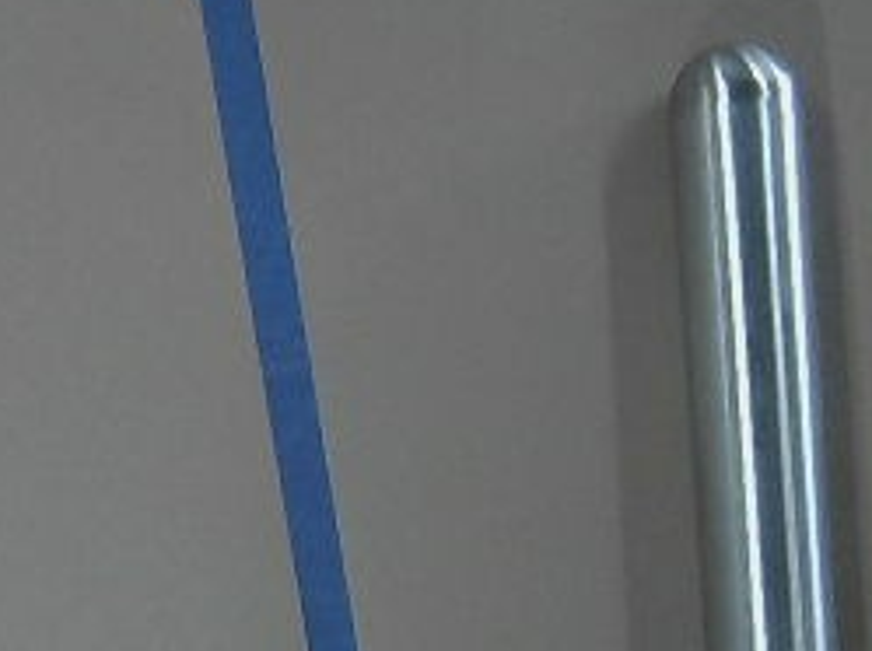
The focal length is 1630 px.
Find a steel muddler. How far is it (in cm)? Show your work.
Pixel: (772, 631)
Opposite edges: (709, 595), (839, 585)
Span in the image = √((839 − 709)² + (595 − 585)²) = 130 px
Physical span ≈ 2.5 cm
Depth = focal length × physical span / span in the image = 1630 × 2.5 / 130 = 31.3 cm
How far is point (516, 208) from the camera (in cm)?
32.1
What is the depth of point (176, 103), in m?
0.317
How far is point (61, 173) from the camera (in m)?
0.318
